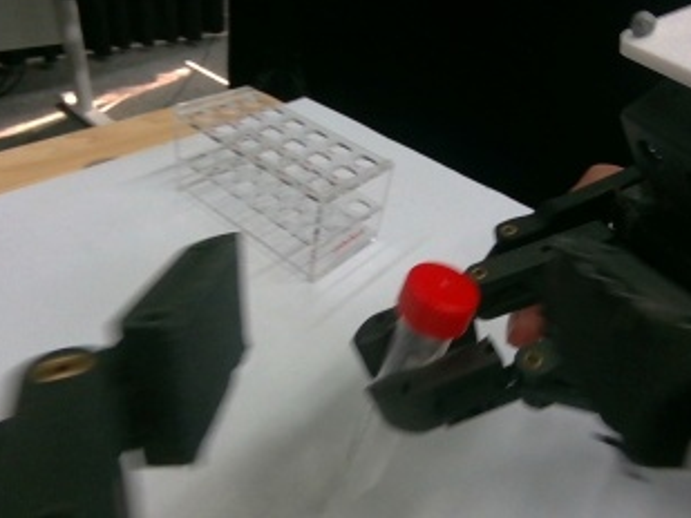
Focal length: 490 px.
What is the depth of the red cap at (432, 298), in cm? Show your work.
True size ≈ 2.0 cm
Opposite edges: (403, 286), (473, 316)
Size in the image = √((473 - 403)² + (316 - 286)²) = 76 px
Distance = focal length · true size / size in the image = 490 · 2.0 / 76 = 12.9 cm
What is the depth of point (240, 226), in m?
0.38
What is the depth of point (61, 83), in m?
1.84
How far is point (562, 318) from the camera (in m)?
0.09
